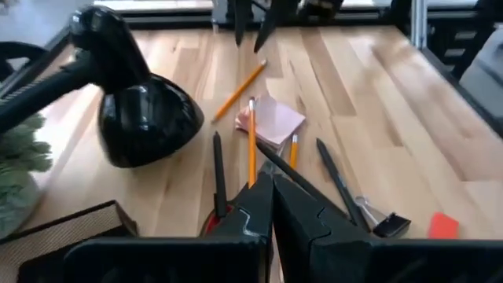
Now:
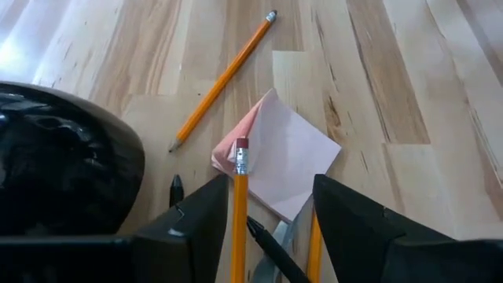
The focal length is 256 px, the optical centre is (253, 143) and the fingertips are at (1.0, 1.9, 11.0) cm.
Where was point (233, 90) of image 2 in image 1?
[244, 96]
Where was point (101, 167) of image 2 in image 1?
[188, 116]
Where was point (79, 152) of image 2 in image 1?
[180, 105]
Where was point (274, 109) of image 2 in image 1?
[267, 100]
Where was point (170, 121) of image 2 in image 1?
[210, 110]
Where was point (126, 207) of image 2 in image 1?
[191, 136]
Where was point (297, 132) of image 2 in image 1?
[280, 110]
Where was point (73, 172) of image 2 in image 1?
[177, 114]
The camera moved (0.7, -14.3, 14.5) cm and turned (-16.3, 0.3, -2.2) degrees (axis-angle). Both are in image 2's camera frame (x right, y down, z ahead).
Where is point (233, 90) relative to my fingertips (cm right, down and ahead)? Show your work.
Match in image 1: (244, 96)
Lens distortion: small
Without the rotation = (244, 96) rotated by (16.3, -0.3, 2.2) degrees = (245, 14)
Shift in y = 14 - 90 = -76 px
Pixels from centre = 14 - 143 = -129 px
Depth = (focal length * move down - pixels from centre * move ahead) / shift = (256 * (-14.3) - (-129) * 14.5) / (-76) = (-3660.8 - (-1870.5)) / (-76) = -1790.3 / (-76) = 23.6 cm
Right of the camera = (x - centre x) * depth / focal length = (233 - 253) * 23.6 / 256 = -1.8 cm
Down from the camera = (y - centre y) * depth / focal length = (90 - 143) * 23.6 / 256 = -4.9 cm
Offset = (right, down, depth) - fingertips = (-1.8, -4.9, 23.6) - (1.0, 1.9, 11.0) = (-2.8, -6.8, 12.6) cm
If I closed now, would that point be between the fingertips? no
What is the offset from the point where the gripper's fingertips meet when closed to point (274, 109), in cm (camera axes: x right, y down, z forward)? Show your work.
Match in image 1: (267, 100)
Lens distortion: small
Without the rotation = (267, 100) rotated by (16.3, -0.3, 2.2) degrees = (270, 20)
Shift in y = 20 - 109 = -89 px
Pixels from centre = 20 - 143 = -123 px
Depth = (focal length * move down - pixels from centre * move ahead) / shift = (256 * (-14.3) - (-123) * 14.5) / (-89) = (-3660.8 - (-1783.5)) / (-89) = -1877.3 / (-89) = 21.1 cm
Right of the camera = (x - centre x) * depth / focal length = (274 - 253) * 21.1 / 256 = 1.7 cm
Down from the camera = (y - centre y) * depth / focal length = (109 - 143) * 21.1 / 256 = -2.8 cm
Offset = (right, down, depth) - fingertips = (1.7, -2.8, 21.1) - (1.0, 1.9, 11.0) = (0.7, -4.7, 10.1) cm
If I closed now, would that point be between the fingertips? no
